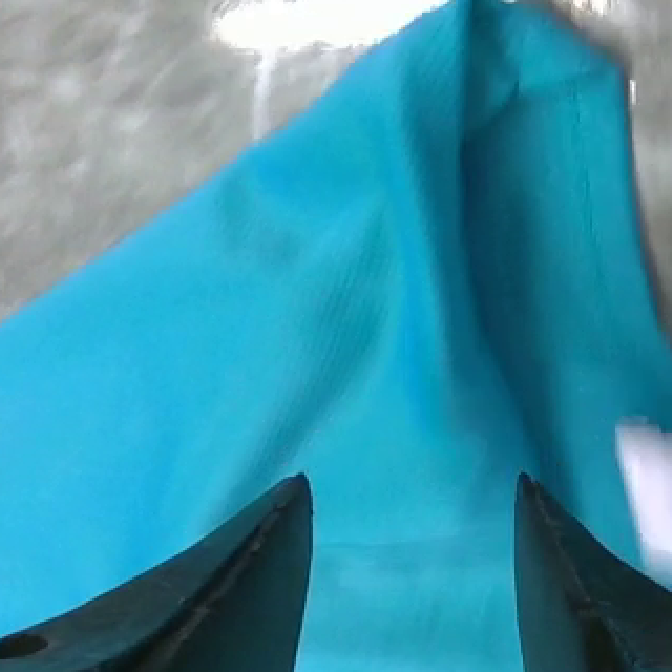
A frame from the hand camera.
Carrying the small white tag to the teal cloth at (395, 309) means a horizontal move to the left in the frame.
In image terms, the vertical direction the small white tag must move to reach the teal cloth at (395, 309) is up.
